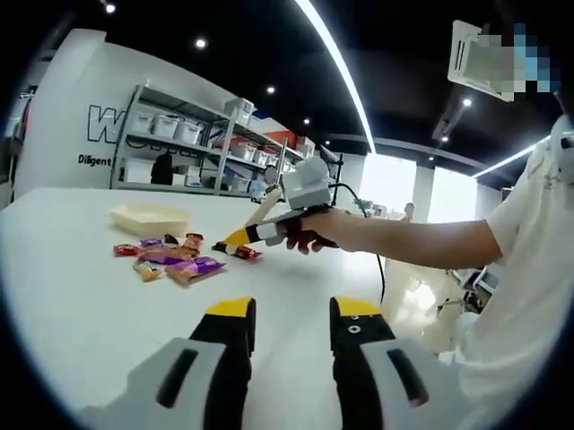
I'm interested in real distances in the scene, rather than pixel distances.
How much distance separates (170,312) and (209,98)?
3489mm

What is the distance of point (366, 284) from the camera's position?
1.004ft

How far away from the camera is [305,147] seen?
4922 millimetres

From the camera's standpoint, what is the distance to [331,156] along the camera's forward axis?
2265mm

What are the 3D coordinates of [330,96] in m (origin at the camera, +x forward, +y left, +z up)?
(3.152, -0.784, 2.369)

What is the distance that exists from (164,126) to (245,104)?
1424mm

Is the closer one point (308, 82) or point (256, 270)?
point (256, 270)

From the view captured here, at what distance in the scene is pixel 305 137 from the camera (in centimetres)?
498.8

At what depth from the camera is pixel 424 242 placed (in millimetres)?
238

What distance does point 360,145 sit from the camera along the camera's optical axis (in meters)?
5.144

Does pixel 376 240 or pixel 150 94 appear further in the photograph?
pixel 150 94

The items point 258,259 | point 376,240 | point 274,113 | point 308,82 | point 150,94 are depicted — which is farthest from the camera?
point 274,113

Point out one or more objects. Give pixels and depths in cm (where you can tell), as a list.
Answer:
- pale yellow container (149,218)
- red packet (244,252): 32.7 cm
- white table (81,305)

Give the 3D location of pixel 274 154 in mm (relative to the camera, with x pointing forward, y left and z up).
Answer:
(4116, 362, 1386)

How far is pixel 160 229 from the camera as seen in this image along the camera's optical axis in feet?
1.014

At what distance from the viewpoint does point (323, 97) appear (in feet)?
10.664

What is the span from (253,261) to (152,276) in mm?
181

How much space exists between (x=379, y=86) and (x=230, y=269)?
135.39 inches
